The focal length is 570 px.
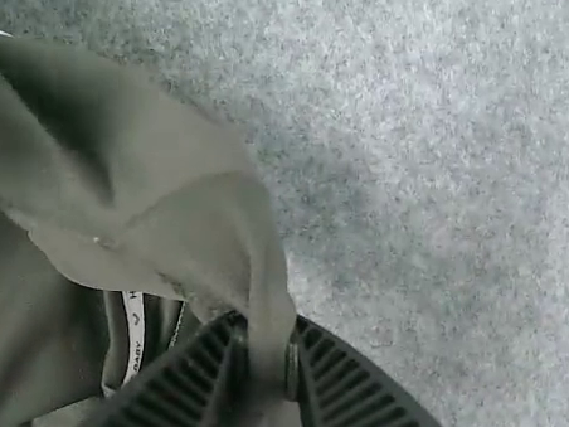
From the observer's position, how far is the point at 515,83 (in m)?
0.286

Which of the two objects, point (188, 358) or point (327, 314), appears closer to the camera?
point (188, 358)

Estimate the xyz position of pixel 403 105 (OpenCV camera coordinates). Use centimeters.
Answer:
(5.7, -5.2, 27.1)

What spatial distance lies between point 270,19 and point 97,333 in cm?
14.9

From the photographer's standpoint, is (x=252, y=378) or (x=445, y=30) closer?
(x=252, y=378)

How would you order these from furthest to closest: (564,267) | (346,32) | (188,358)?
(564,267)
(346,32)
(188,358)

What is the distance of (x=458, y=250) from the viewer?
284mm

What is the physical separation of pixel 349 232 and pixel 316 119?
5.5 cm

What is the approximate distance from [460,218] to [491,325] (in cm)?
6.1

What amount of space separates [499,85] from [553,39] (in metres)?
0.039

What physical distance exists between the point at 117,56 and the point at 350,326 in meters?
0.160

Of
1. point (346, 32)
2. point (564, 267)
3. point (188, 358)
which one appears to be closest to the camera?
point (188, 358)

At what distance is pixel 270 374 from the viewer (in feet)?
0.414

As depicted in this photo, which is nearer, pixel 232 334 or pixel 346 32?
pixel 232 334

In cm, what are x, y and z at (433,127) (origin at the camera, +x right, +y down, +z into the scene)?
(7.3, -4.2, 27.6)

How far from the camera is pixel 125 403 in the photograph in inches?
3.75

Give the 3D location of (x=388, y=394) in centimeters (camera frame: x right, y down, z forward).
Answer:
(1.9, 3.3, 10.1)

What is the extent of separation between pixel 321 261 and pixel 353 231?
0.021m

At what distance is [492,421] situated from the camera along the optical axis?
0.978 ft

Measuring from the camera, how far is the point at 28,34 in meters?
0.231

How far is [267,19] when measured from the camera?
252mm

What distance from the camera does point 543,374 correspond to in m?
0.304

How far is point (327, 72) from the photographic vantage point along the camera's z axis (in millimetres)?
261
